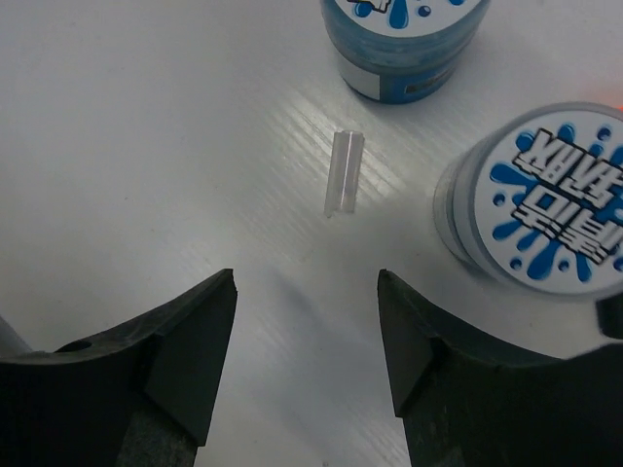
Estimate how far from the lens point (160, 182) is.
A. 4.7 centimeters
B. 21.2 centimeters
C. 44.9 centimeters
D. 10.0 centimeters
B.

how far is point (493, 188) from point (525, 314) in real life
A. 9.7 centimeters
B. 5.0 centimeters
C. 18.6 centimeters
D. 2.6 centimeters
A.

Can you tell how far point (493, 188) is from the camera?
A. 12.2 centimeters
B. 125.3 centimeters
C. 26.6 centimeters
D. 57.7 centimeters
A.

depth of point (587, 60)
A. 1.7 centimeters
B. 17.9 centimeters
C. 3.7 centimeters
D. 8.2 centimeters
B.

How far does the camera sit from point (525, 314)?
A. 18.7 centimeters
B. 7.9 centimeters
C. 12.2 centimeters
A.

